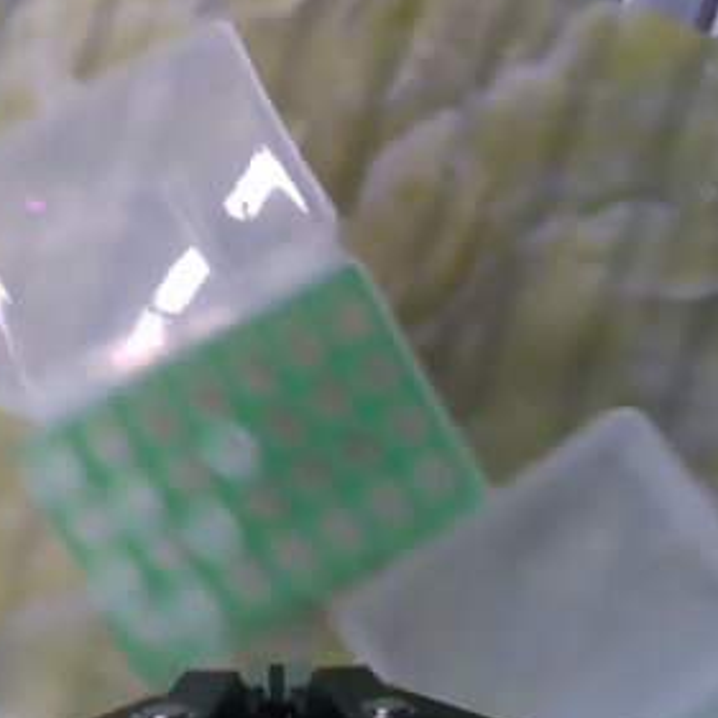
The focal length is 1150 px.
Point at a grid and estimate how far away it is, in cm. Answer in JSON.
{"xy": [272, 466], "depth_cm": 35.1}
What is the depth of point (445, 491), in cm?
35.3
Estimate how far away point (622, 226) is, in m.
0.49
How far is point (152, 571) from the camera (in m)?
0.35
